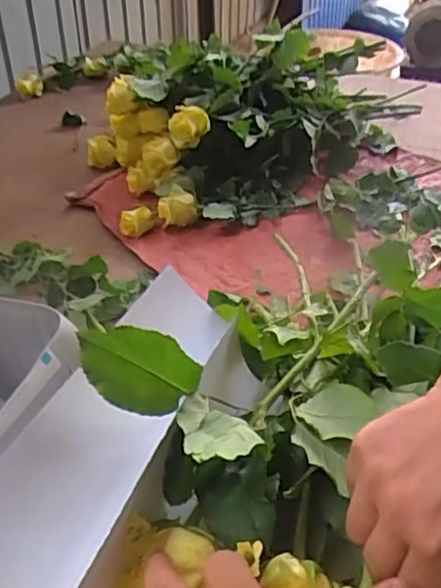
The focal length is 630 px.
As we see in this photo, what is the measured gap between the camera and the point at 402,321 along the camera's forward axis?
0.461m

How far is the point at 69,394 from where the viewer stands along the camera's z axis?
0.320 meters

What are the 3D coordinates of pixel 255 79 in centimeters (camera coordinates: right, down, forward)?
(5.3, -31.6, 93.6)

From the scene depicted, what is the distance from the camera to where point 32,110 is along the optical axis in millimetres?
1180

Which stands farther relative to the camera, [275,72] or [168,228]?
[275,72]

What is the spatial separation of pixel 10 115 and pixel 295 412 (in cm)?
97.8

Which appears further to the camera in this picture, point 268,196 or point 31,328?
point 268,196

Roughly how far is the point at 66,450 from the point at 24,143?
85.0 cm

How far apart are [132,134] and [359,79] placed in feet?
1.318

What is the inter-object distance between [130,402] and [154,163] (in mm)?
603

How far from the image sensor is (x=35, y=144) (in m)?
1.062

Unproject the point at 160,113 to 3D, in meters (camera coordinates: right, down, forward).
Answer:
(-0.086, -0.257, 0.910)

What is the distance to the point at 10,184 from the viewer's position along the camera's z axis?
981 mm

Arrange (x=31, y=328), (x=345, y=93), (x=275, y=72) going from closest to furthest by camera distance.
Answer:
(x=31, y=328) → (x=275, y=72) → (x=345, y=93)

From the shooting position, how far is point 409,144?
3.380 ft

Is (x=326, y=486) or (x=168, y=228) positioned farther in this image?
(x=168, y=228)

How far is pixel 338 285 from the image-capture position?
0.732m

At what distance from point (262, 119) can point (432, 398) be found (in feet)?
2.230

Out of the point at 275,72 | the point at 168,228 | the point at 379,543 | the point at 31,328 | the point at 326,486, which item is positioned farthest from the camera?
the point at 275,72

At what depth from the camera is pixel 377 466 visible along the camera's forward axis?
0.282 metres

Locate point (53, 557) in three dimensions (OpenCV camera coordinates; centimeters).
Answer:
(-7.5, 11.8, 28.0)

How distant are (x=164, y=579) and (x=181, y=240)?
59.0 cm

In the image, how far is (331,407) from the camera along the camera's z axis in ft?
1.155
